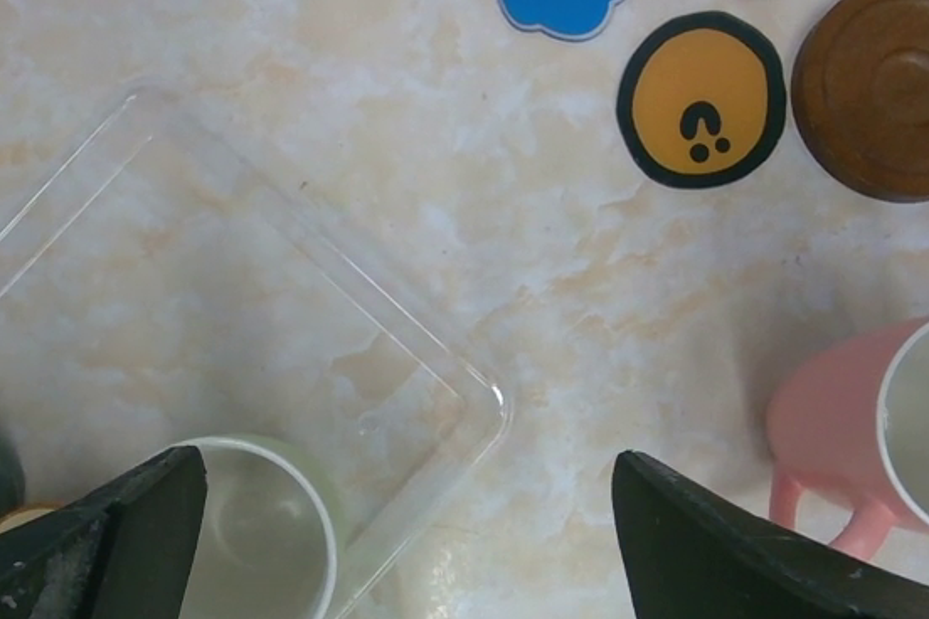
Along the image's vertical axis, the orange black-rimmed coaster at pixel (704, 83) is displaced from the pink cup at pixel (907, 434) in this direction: up.
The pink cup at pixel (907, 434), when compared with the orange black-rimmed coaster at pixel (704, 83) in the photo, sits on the right.
